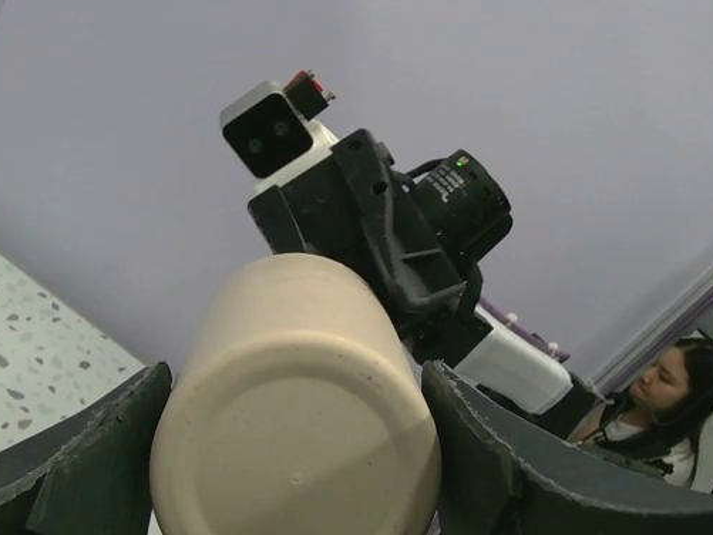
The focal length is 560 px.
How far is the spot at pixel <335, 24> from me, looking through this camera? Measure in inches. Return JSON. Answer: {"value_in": 29.5}
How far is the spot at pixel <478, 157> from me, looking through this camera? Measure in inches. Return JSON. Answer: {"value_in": 30.7}
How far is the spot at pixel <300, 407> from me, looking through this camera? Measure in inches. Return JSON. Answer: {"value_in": 4.3}
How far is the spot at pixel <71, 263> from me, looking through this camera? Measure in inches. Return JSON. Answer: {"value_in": 34.4}
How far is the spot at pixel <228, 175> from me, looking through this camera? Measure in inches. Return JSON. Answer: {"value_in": 32.3}
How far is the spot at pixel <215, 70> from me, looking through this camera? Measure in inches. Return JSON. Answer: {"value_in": 30.7}
